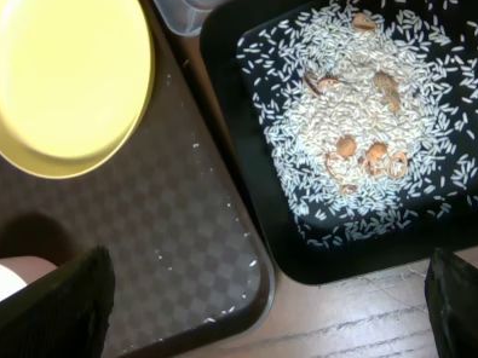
(1) Compute the distance along the gripper's forward axis from the finger tips to the yellow plate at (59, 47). Round it. Spell it out.
Solution: twenty-six centimetres
(2) Which side of the fingers is the yellow plate on, and how far over? Round it. Spell it out.
Solution: left by eighteen centimetres
